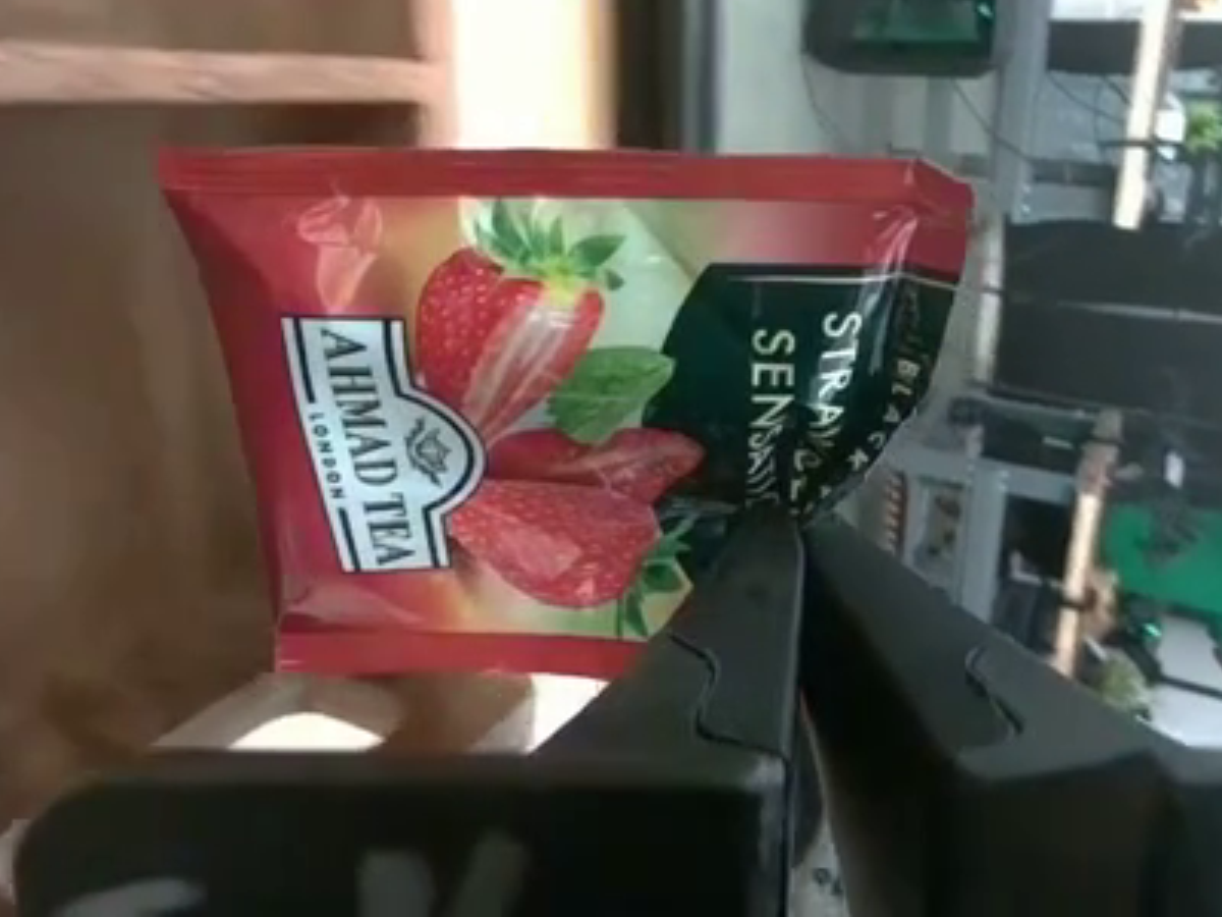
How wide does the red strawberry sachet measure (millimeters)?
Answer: 69 mm
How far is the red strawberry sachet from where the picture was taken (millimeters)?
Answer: 97 mm
